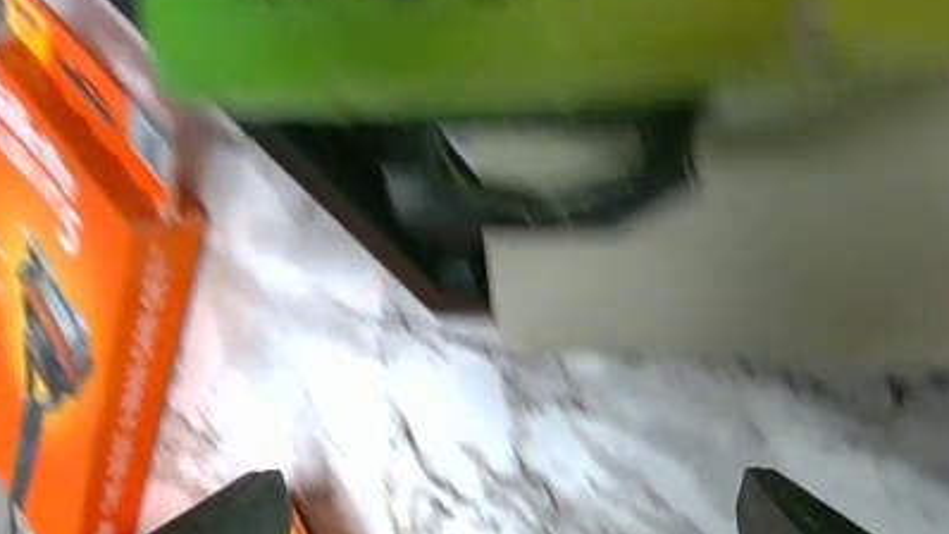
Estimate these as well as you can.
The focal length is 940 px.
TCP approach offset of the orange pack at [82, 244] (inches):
5.2
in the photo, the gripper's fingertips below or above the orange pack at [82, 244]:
below
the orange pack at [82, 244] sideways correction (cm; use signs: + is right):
-13.5
